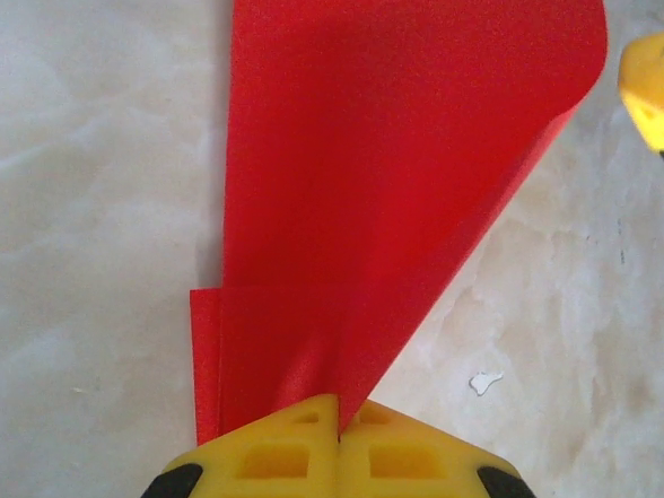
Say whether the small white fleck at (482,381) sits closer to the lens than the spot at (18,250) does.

no

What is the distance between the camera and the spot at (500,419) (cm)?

14.3

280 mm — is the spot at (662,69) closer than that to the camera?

yes

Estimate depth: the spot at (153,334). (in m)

0.084

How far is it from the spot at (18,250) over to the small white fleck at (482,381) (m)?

0.127

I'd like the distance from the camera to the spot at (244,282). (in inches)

3.8

